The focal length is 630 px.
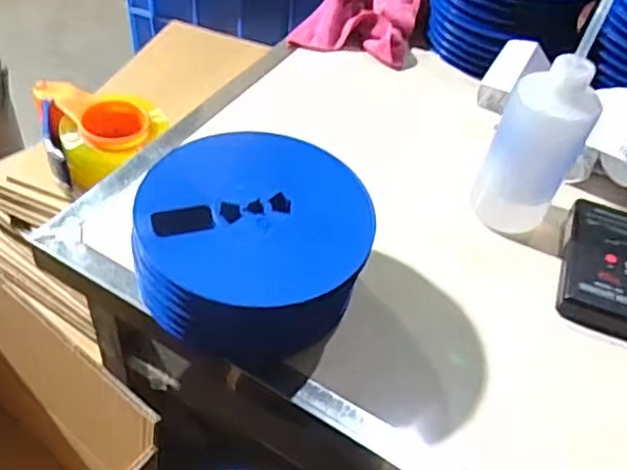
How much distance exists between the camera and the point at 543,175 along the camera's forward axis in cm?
57.3

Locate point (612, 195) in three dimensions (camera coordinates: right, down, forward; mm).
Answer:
(319, -42, 699)

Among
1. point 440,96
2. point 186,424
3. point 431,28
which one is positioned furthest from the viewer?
point 431,28

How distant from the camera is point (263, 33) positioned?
1.30 meters

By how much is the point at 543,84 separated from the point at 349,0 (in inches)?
15.36

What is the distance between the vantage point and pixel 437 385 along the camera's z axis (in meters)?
0.49

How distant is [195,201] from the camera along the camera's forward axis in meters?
0.46

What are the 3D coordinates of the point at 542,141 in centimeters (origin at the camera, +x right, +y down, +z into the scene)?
(19.3, -7.9, 55.2)

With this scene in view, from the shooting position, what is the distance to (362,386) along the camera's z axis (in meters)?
0.49

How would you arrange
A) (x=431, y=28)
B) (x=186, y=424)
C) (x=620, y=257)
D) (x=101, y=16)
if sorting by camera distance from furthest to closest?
1. (x=101, y=16)
2. (x=431, y=28)
3. (x=186, y=424)
4. (x=620, y=257)

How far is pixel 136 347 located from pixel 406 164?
13.62 inches

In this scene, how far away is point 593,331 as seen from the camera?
53.5 cm

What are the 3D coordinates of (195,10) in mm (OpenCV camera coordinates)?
(-247, -470, 1324)

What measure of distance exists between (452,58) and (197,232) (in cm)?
48.8

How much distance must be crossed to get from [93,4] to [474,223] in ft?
4.56

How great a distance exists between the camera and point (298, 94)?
28.80 inches

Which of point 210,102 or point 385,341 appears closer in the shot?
point 385,341

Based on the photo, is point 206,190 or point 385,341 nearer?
point 206,190

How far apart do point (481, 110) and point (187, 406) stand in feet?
1.49

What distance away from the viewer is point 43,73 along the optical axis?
5.155 ft

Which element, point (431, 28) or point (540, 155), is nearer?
point (540, 155)

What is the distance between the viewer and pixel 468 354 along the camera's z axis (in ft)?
1.65

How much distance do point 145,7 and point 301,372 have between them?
3.710 feet
